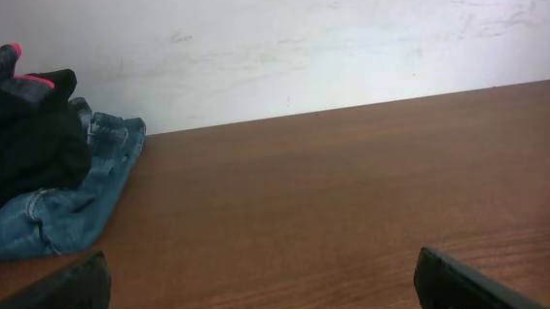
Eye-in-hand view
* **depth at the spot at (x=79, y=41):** 0.516 m
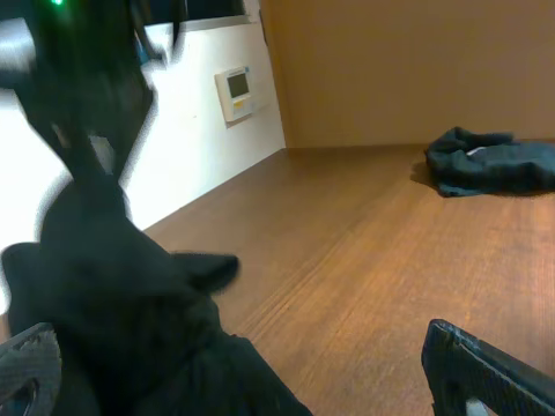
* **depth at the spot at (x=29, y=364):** 0.077 m
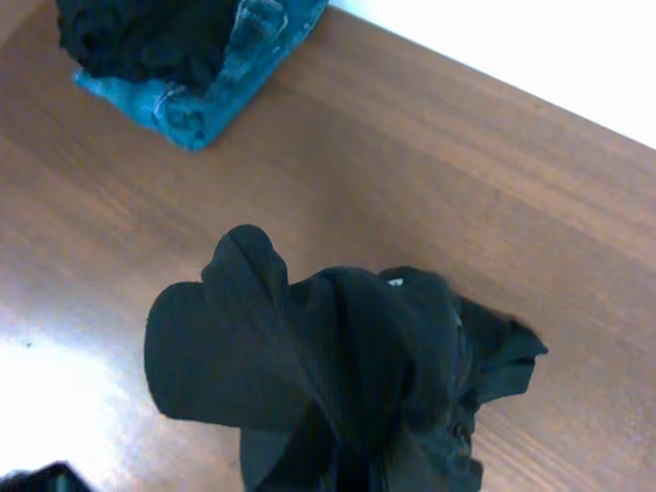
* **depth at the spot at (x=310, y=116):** 0.608 m
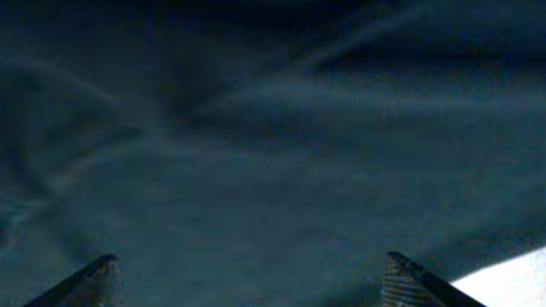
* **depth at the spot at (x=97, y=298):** 0.079 m
